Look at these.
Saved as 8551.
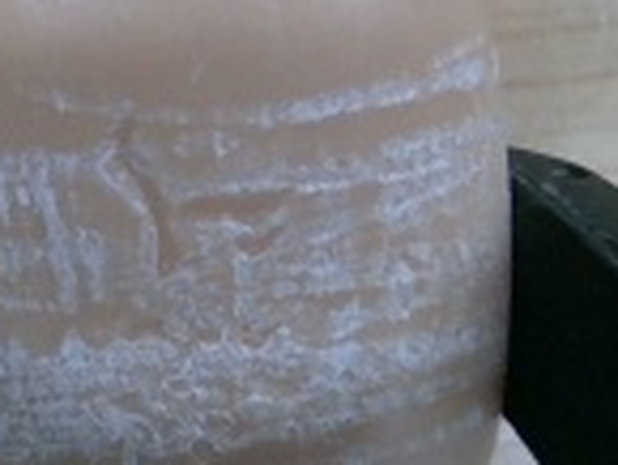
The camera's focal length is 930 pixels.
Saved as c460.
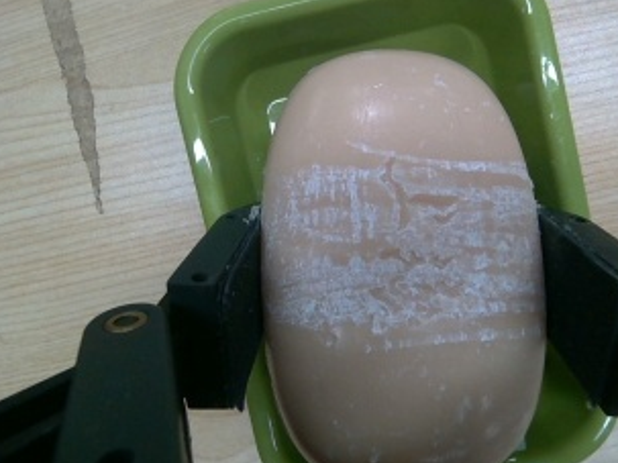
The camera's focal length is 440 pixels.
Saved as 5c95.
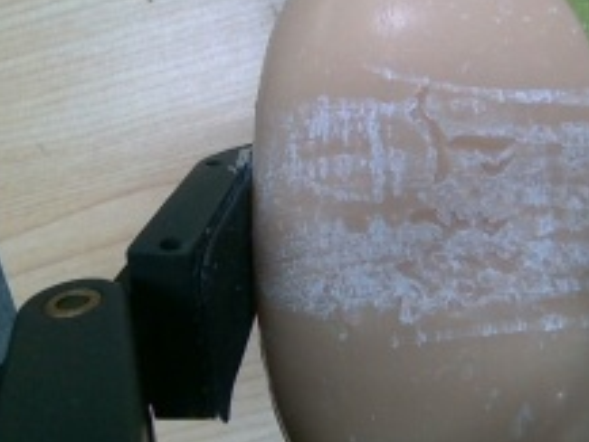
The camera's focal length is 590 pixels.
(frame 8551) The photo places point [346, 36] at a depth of 7 centimeters.
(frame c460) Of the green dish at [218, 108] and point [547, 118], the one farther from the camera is the green dish at [218, 108].
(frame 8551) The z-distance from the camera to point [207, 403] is 7 centimeters.
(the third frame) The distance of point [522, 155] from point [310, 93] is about 3 centimeters.
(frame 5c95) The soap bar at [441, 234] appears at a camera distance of 7 centimeters.
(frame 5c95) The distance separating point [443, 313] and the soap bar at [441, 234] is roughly 1 centimeter.
